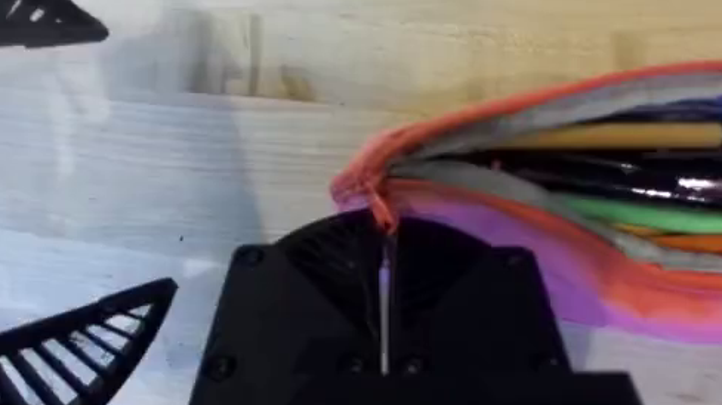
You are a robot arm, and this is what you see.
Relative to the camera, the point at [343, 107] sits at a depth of 11.1 inches.
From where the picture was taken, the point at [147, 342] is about 7.5 inches away.
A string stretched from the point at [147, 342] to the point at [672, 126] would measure 8.2 inches.
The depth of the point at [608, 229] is 8.3 inches.
